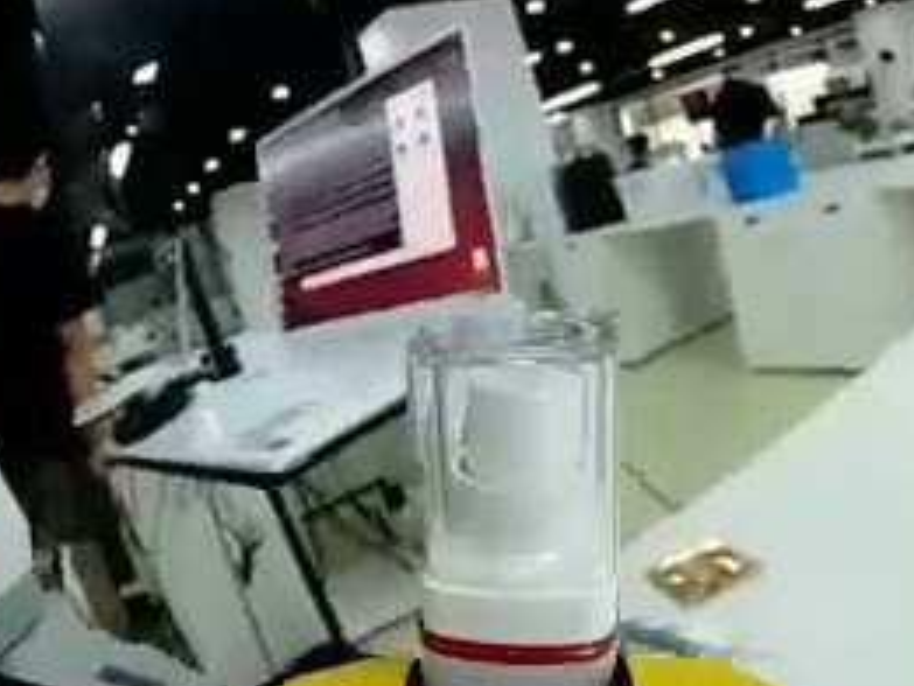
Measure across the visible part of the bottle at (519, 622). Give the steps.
Actual size ≈ 2.7 cm
Opposite edges: (421, 624), (618, 621)
Apparent size = √((618 - 421)² + (624 - 621)²) = 197 px
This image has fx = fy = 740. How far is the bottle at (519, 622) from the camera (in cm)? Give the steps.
Distance from the camera = focal length · actual size / apparent size = 740 · 2.7 / 197 = 10.1 cm
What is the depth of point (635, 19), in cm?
504.7
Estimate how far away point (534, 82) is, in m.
4.921
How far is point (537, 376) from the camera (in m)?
0.089
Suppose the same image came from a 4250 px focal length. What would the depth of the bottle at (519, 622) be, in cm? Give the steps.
Distance from the camera = focal length · actual size / apparent size = 4250 · 2.7 / 197 = 58.2 cm
